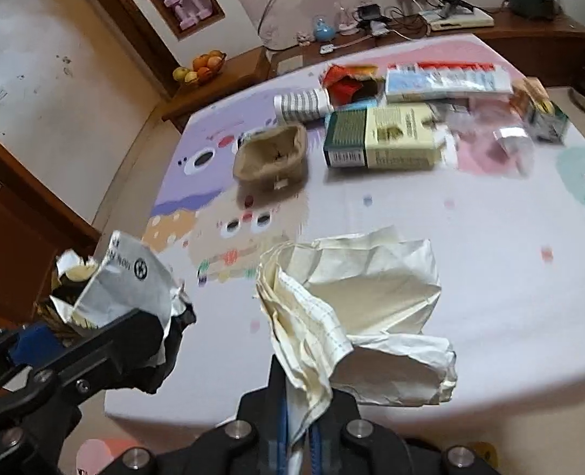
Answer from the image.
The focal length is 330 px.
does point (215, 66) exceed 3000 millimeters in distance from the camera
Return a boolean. false
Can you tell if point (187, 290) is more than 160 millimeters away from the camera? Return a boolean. true
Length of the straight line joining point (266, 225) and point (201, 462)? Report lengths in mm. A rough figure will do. about 339 millimeters
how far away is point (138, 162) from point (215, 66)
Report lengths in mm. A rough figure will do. about 1409 millimeters
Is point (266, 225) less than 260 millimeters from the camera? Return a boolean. false
